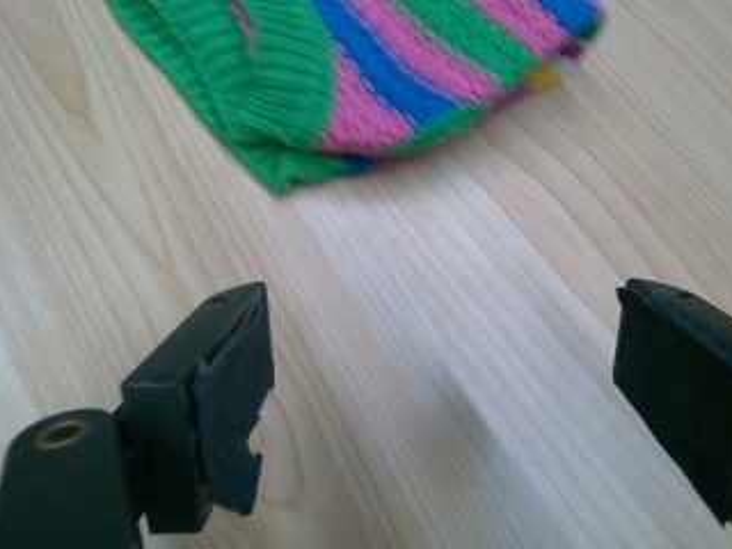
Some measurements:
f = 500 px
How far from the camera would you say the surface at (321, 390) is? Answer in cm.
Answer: 13.0 centimetres
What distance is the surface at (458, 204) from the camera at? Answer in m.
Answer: 0.156 metres
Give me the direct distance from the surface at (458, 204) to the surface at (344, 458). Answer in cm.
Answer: 8.2 centimetres
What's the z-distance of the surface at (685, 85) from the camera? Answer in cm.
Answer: 19.2 centimetres
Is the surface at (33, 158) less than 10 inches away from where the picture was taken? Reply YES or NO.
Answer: YES
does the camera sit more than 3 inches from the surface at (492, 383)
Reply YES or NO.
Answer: YES
